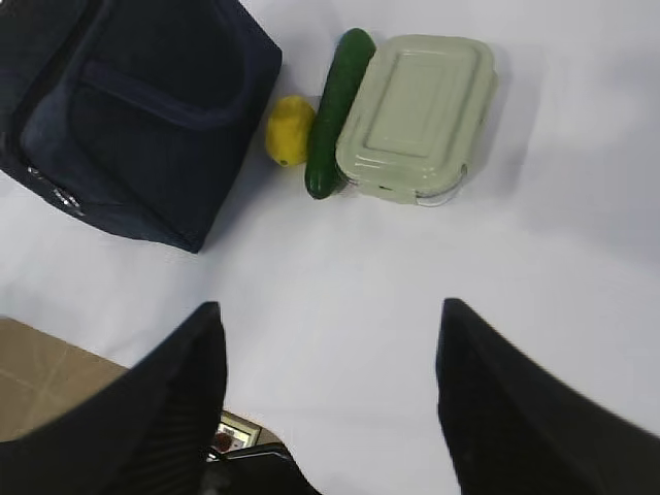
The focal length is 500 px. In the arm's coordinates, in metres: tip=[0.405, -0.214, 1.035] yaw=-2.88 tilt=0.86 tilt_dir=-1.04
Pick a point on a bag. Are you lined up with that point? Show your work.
Bag: pixel (134, 100)
Spot straight below the gripper: (434, 402)
Error right in the image ≈ -0.162 m
Error up in the image ≈ 0.183 m
Image right, in the arm's axes = (cos(yaw), sin(yaw)) = (cos(-2.88), sin(-2.88)) = (-0.966, -0.259)
Image up, in the arm's axes = (-sin(yaw), cos(yaw)) = (0.259, -0.966)
Move = error right * image right + error up * image up = -0.162 * (-0.966, -0.259) + 0.183 * (0.259, -0.966) = (0.204, -0.135) m
Target = tip + move = (0.405, -0.214) + (0.204, -0.135) = (0.609, -0.349) m
Length of the move = sqrt(0.204^2 + (-0.135)^2) = 0.245 m
Lined up (within 0.02 m)? 0.245 >= 0.02, so no
